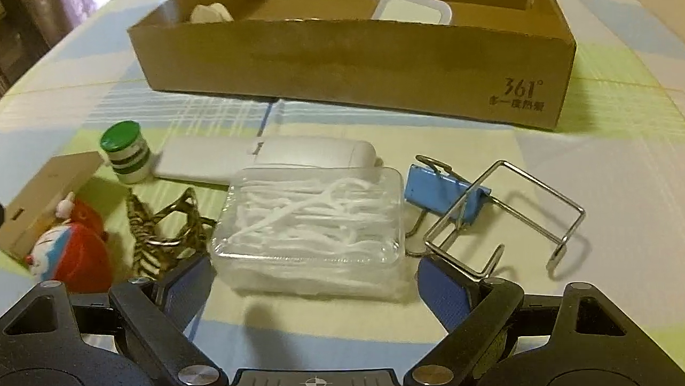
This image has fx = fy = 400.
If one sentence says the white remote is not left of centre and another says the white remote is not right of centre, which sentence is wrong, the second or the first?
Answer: the first
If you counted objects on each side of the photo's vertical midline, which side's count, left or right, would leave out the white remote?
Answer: right
